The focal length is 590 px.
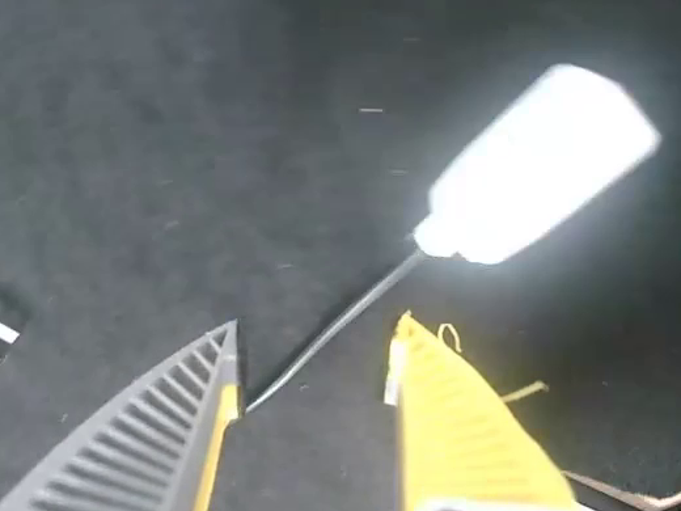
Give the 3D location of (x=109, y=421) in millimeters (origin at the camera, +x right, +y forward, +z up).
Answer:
(-36, 92, -26)

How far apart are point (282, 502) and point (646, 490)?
0.427ft

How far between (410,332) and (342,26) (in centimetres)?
8.3

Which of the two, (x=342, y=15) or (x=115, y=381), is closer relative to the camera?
(x=342, y=15)

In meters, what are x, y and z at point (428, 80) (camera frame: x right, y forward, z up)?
(0.024, 0.163, 0.047)

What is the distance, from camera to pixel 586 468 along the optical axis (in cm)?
21.6

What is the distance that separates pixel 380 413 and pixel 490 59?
0.117 metres

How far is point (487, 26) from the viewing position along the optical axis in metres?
0.159

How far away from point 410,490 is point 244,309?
10.9 cm

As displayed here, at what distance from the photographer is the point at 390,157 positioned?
6.72 inches

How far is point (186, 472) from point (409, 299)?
11.2cm

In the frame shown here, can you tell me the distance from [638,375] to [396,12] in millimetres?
139

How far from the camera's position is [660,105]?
0.169 meters

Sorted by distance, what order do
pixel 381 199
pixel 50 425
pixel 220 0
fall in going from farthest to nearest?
pixel 50 425 → pixel 381 199 → pixel 220 0

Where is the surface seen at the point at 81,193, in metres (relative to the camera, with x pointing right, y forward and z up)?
(-0.075, 0.169, 0.018)

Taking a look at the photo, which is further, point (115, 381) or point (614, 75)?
point (115, 381)

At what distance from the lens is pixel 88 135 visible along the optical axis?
0.163 m

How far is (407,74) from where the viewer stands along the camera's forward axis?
0.533ft

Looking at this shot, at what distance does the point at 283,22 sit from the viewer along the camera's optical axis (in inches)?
6.12

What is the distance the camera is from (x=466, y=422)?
100mm

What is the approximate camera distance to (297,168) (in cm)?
17.0

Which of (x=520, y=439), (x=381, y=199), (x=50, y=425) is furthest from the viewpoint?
(x=50, y=425)
